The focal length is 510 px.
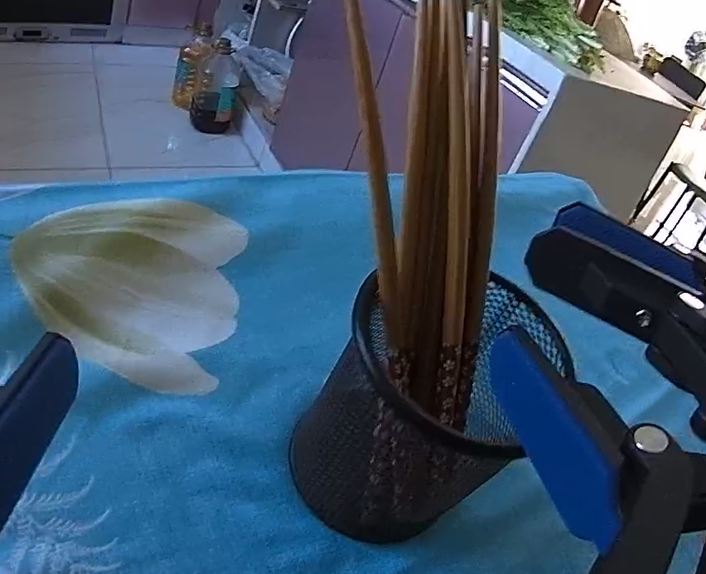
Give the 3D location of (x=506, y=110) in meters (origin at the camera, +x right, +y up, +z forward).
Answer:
(0.260, 0.278, 0.780)

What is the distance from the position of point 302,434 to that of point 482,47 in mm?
177

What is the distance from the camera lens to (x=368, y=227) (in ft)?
1.145

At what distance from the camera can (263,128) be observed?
1.634 metres

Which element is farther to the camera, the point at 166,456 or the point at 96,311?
the point at 96,311

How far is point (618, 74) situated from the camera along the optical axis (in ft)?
2.904

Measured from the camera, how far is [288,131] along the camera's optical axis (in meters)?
1.481

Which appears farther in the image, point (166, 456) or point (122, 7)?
point (122, 7)

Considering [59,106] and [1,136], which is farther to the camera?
[59,106]

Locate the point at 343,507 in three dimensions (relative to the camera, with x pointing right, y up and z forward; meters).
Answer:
(-0.001, -0.091, 0.196)

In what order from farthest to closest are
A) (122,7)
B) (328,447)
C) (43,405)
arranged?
(122,7) → (328,447) → (43,405)

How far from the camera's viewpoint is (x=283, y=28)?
1.545 meters

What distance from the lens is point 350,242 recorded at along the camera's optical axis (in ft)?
1.092

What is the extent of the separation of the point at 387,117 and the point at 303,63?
452 millimetres

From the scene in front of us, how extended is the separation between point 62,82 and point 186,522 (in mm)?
2015

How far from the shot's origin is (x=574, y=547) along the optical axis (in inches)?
8.97

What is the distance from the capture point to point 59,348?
99 mm

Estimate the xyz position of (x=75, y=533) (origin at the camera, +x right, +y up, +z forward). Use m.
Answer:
(-0.101, -0.102, 0.160)

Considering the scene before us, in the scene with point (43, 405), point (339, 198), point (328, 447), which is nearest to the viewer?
point (43, 405)

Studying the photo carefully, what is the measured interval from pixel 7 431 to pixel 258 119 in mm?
1724

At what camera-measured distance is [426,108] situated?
17.2 centimetres

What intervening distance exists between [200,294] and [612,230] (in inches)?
7.96

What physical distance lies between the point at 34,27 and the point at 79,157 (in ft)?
3.234
